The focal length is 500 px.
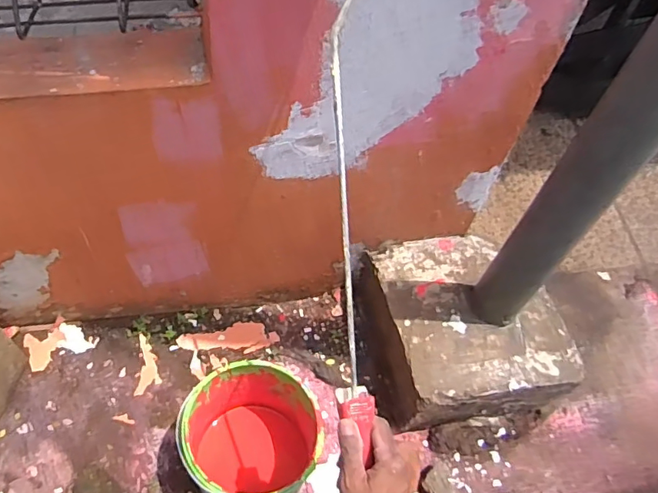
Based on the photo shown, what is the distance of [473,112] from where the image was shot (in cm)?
69.9

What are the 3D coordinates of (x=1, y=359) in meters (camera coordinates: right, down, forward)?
(-0.534, 0.186, 0.753)

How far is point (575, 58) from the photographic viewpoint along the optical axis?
1.232 metres

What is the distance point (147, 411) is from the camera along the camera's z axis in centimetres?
82.3

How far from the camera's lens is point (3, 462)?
740 millimetres

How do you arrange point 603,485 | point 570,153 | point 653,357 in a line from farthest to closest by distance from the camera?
point 653,357 > point 603,485 > point 570,153

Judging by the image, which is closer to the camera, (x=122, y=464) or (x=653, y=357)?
(x=122, y=464)

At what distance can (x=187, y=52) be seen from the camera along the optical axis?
0.593 m

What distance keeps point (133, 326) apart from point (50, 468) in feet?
0.874

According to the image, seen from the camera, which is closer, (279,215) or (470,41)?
(470,41)

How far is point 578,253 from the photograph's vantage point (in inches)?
44.88

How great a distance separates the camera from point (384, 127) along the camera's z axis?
686 millimetres

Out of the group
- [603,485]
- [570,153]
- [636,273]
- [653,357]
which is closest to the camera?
[570,153]

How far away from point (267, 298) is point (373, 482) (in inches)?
21.09

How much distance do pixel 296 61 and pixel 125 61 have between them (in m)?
0.205

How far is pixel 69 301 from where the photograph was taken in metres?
0.839

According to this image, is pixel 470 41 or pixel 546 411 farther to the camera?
pixel 546 411

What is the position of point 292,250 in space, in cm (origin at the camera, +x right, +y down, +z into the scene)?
(-6.6, 0.8, 85.5)

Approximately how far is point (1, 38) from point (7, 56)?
4.4cm

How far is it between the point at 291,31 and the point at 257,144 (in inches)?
6.08

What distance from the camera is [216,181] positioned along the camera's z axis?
0.680 meters

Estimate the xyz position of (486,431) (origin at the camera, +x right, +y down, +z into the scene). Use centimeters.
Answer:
(25.3, 30.7, 87.3)
